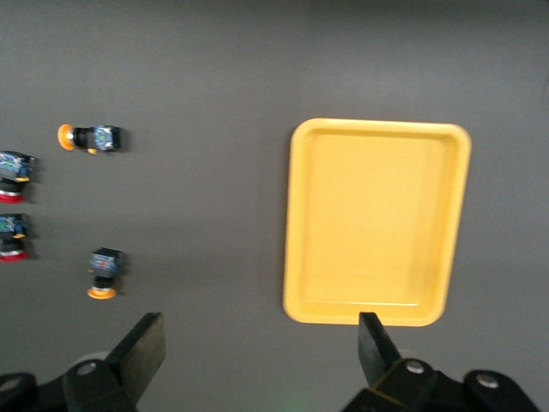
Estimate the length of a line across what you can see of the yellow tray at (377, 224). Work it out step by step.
Physical size ≈ 27.0 cm
Edge pixels: (287, 219), (458, 227)
Size in pixels = sqrt((458 - 287)^2 + (227 - 219)^2) = 171 px
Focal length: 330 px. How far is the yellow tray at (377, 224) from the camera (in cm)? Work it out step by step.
Depth = focal length * physical size / size in pixels = 330 * 27.0 / 171 = 52.1 cm
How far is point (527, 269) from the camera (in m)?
0.56
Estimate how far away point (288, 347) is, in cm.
60.1
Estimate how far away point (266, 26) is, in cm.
48.2
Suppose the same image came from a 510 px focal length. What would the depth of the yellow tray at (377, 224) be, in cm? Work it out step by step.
Depth = focal length * physical size / size in pixels = 510 * 27.0 / 171 = 80.5 cm
